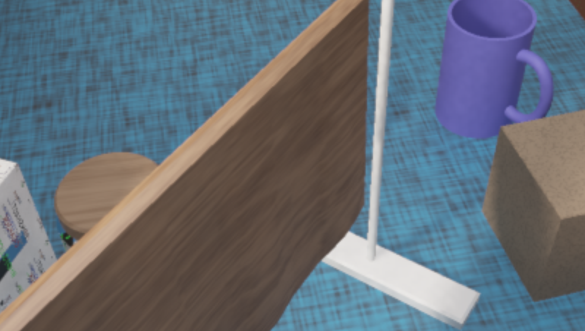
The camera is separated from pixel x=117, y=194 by 50.0 centimeters.
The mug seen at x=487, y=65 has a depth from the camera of 61.5 centimeters.
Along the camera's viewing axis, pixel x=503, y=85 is 63.1 centimeters out.
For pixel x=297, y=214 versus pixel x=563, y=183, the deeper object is pixel x=563, y=183.
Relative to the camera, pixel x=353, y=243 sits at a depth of 57.6 centimeters.
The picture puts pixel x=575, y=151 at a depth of 52.5 centimeters.
